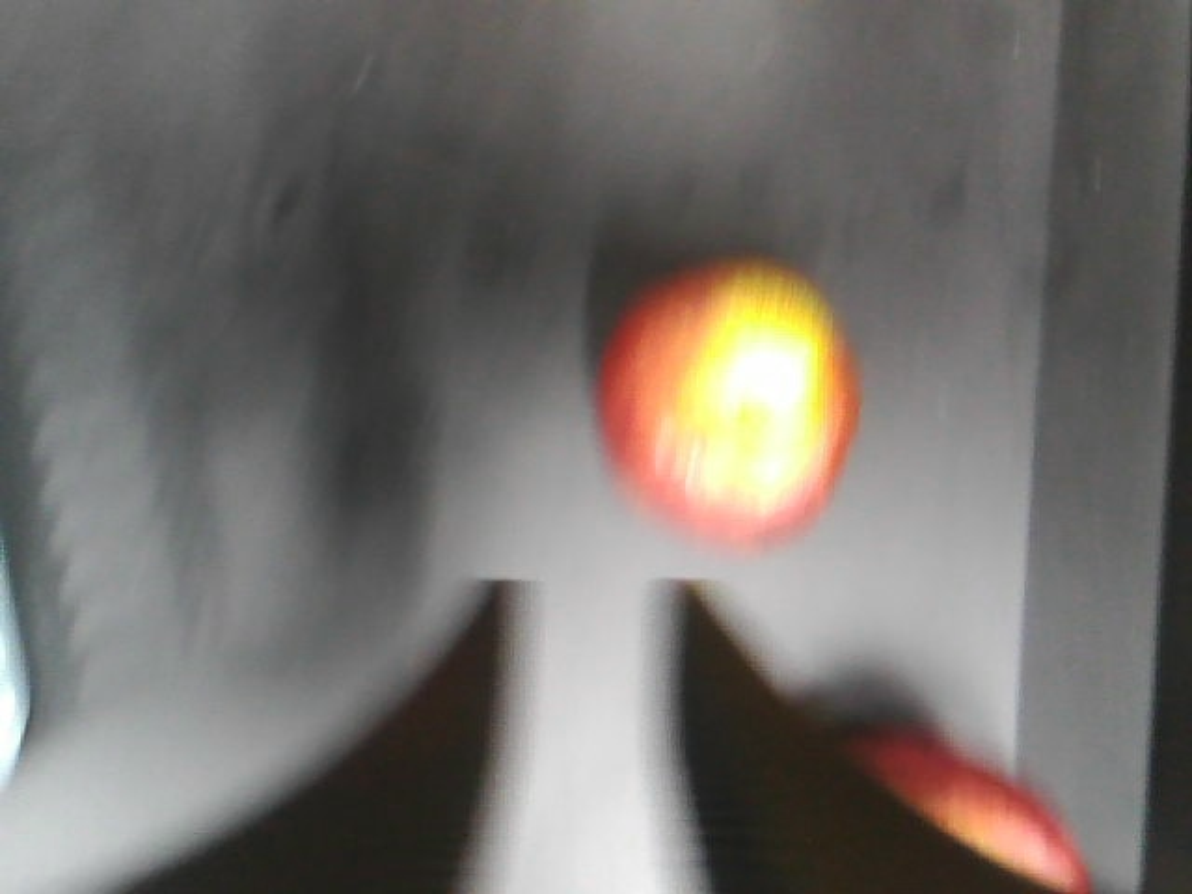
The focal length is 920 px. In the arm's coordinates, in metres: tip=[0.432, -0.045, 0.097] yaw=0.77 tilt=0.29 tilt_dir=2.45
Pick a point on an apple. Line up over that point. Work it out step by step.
Apple: pixel (731, 392)
Where the gripper would land: (613, 461)
Error right in the picture ≈ 0.031 m
Error up in the picture ≈ 0.029 m
Picture right, in the arm's axes = (cos(yaw), sin(yaw)) = (cos(0.77), sin(0.77)) = (0.718, 0.696)
Picture up, in the arm's axes = (-sin(yaw), cos(yaw)) = (-0.696, 0.718)
Move = error right · picture right + error up · picture up = 0.031 · (0.718, 0.696) + 0.029 · (-0.696, 0.718) = (0.002, 0.042) m
Target = tip + move = (0.432, -0.045) + (0.002, 0.042) = (0.434, -0.003) m
Distance to move = √(0.002² + 0.042²) = 0.042 m
Lined up to begin with (within 0.02 m)? 0.042 ≥ 0.02, so no
